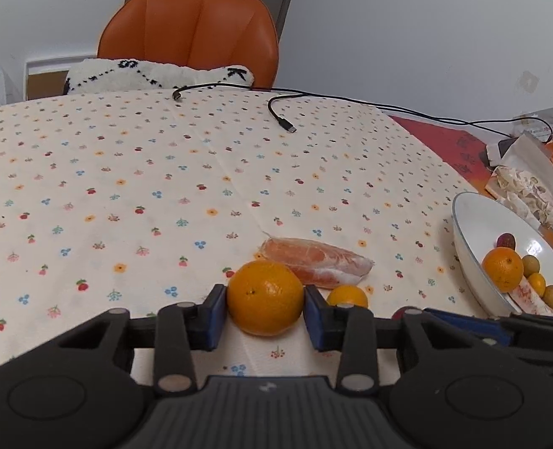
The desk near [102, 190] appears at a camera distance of 208 mm.
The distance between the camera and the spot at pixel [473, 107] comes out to 783 mm.
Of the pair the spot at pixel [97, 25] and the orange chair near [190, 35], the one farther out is the spot at pixel [97, 25].
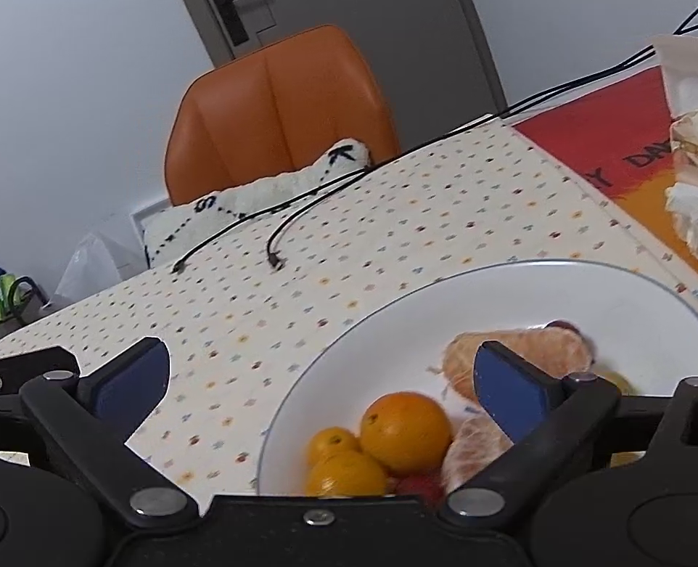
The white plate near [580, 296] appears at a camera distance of 258 mm.
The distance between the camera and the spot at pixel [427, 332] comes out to 296 mm.
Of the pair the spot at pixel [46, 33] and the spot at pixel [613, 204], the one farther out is the spot at pixel [46, 33].
